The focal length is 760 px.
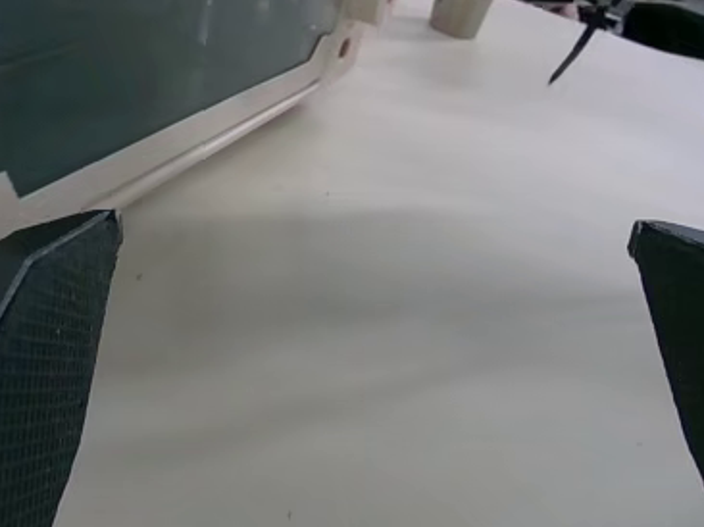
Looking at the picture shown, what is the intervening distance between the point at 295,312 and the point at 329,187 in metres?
0.101

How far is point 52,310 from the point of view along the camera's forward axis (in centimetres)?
7.8

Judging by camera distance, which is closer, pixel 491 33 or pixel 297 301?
pixel 297 301

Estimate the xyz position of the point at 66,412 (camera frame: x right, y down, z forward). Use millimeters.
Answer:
(-31, 16, 82)

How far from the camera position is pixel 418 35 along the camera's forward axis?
61.6cm

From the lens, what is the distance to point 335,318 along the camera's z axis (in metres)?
0.319

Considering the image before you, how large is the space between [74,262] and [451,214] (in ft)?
1.089

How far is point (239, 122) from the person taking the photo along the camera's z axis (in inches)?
14.78

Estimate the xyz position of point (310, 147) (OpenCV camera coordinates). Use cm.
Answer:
(-2.3, -6.6, 42.4)

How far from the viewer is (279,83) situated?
1.293ft

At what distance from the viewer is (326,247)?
0.355 meters

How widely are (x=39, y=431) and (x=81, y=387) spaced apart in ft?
0.044

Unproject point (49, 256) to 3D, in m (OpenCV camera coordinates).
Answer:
(-0.032, -0.001, 0.078)

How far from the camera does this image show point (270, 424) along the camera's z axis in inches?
10.58

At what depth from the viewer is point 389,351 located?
31.1cm

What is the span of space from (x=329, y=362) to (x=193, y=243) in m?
0.085

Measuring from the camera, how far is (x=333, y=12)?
1.356 feet

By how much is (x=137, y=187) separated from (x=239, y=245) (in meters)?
0.053

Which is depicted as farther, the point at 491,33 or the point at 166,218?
the point at 491,33

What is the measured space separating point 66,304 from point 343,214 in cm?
30.1
